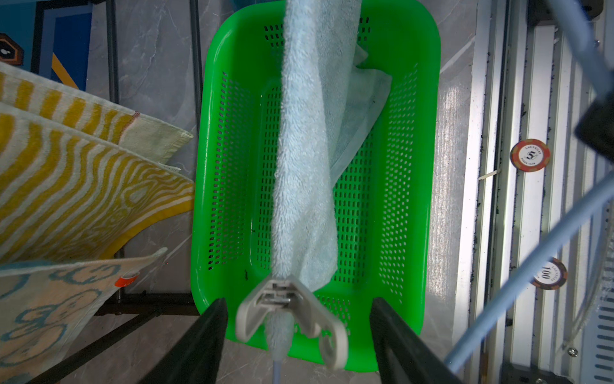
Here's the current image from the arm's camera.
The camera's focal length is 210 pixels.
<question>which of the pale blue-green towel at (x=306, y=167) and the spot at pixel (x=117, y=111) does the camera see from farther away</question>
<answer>The spot at pixel (x=117, y=111).</answer>
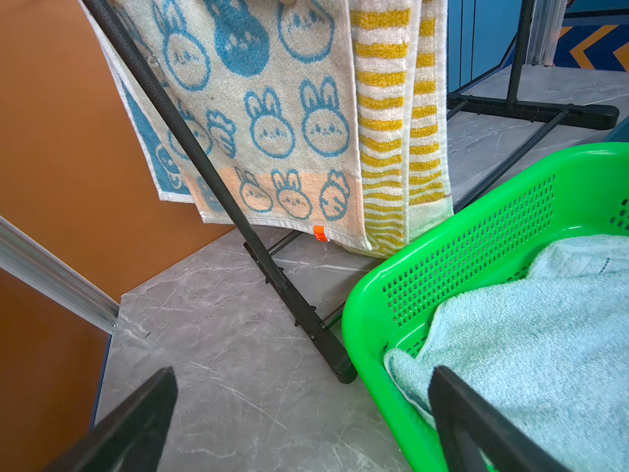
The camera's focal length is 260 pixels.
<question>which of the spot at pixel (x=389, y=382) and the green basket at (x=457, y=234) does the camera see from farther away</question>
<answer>The green basket at (x=457, y=234).</answer>
